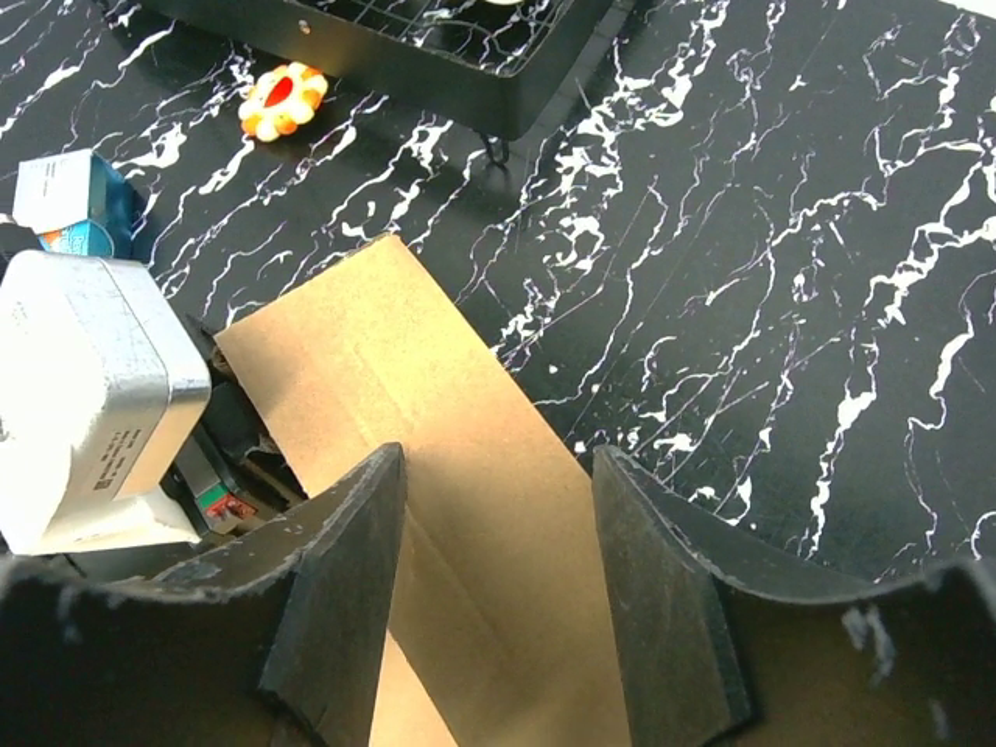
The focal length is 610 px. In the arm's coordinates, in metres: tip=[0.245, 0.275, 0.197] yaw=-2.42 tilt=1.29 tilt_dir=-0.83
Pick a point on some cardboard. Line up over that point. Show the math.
Cardboard: at (364, 358)
Where the gripper would land: (498, 464)
Gap right in the image ≈ -0.035 m
Gap up in the image ≈ 0.028 m
Image right, in the arm's axes = (cos(yaw), sin(yaw)) = (cos(-2.42), sin(-2.42)) = (-0.751, -0.661)
Image up, in the arm's axes = (-sin(yaw), cos(yaw)) = (0.661, -0.751)
Move = gap right * image right + gap up * image up = -0.035 * (-0.751, -0.661) + 0.028 * (0.661, -0.751) = (0.045, 0.002) m
Target = tip + move = (0.245, 0.275) + (0.045, 0.002) = (0.290, 0.277) m
Distance to move = sqrt(0.045^2 + 0.002^2) = 0.045 m
Already lined up (within 0.02 m)? 0.045 >= 0.02, so no
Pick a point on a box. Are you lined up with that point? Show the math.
Box: at (73, 201)
Where the gripper would land: (498, 464)
Gap right in the image ≈ -0.268 m
Gap up in the image ≈ 0.205 m
Image right, in the arm's axes = (cos(yaw), sin(yaw)) = (cos(-2.42), sin(-2.42)) = (-0.751, -0.661)
Image up, in the arm's axes = (-sin(yaw), cos(yaw)) = (0.661, -0.751)
Move = gap right * image right + gap up * image up = -0.268 * (-0.751, -0.661) + 0.205 * (0.661, -0.751) = (0.337, 0.023) m
Target = tip + move = (0.245, 0.275) + (0.337, 0.023) = (0.582, 0.298) m
Distance to move = sqrt(0.337^2 + 0.023^2) = 0.338 m
Lined up (within 0.02 m)? 0.338 >= 0.02, so no
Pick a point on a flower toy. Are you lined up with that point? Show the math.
Flower toy: at (285, 97)
Where the gripper would land: (498, 464)
Gap right in the image ≈ -0.158 m
Gap up in the image ≈ 0.303 m
Image right, in the arm's axes = (cos(yaw), sin(yaw)) = (cos(-2.42), sin(-2.42)) = (-0.751, -0.661)
Image up, in the arm's axes = (-sin(yaw), cos(yaw)) = (0.661, -0.751)
Move = gap right * image right + gap up * image up = -0.158 * (-0.751, -0.661) + 0.303 * (0.661, -0.751) = (0.319, -0.123) m
Target = tip + move = (0.245, 0.275) + (0.319, -0.123) = (0.564, 0.152) m
Distance to move = sqrt(0.319^2 + (-0.123)^2) = 0.342 m
Lined up (within 0.02 m)? 0.342 >= 0.02, so no
